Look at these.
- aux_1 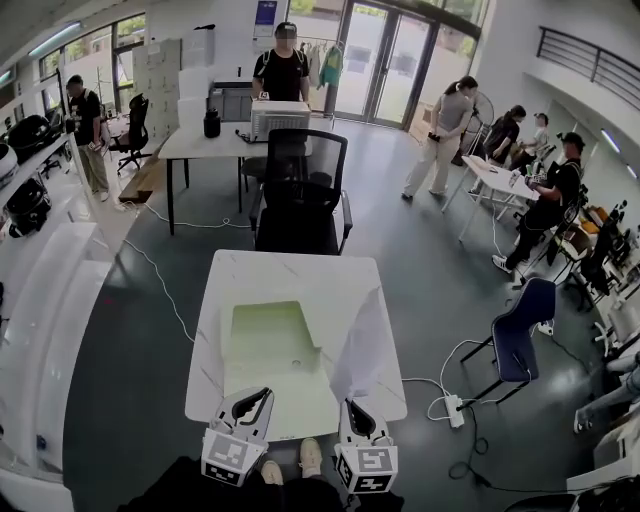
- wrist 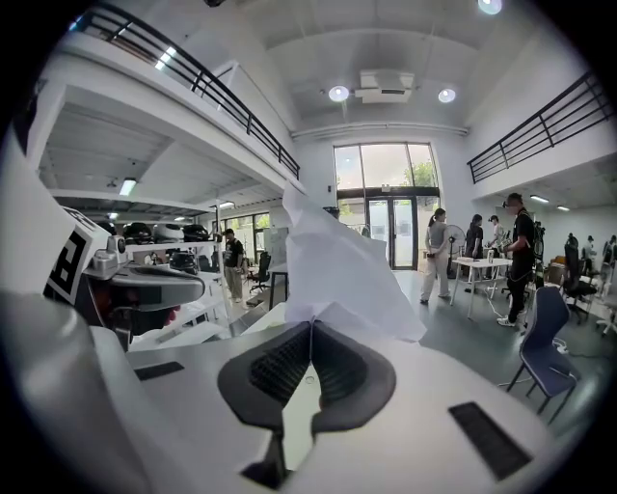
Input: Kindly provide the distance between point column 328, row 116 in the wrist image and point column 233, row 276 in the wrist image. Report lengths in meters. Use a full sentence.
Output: The distance separating point column 328, row 116 in the wrist image and point column 233, row 276 in the wrist image is roughly 6.58 m.
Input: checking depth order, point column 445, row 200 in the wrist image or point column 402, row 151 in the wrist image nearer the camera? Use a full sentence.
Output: Comparing point column 445, row 200 in the wrist image and point column 402, row 151 in the wrist image, the smaller distance from the camera belongs to point column 445, row 200 in the wrist image.
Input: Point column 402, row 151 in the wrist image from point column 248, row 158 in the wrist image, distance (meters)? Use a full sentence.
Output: The straight-line distance between point column 402, row 151 in the wrist image and point column 248, row 158 in the wrist image is 5.52 m.
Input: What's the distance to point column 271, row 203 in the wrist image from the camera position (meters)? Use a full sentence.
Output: The camera sees point column 271, row 203 in the wrist image at a depth of 5.56 m.
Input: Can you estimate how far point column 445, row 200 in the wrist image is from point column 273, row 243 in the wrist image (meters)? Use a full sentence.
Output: The estimated distance from point column 445, row 200 in the wrist image to point column 273, row 243 in the wrist image is 6.40 m.
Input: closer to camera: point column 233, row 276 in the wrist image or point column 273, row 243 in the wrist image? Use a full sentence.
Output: Comparing how far point column 233, row 276 in the wrist image and point column 273, row 243 in the wrist image are from the camera, the nearer is point column 233, row 276 in the wrist image.
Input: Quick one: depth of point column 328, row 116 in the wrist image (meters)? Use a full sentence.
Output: The depth at point column 328, row 116 in the wrist image is 4.50 m.
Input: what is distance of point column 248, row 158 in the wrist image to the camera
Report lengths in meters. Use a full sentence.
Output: The camera's distance to point column 248, row 158 in the wrist image comes out to 2.26 m.
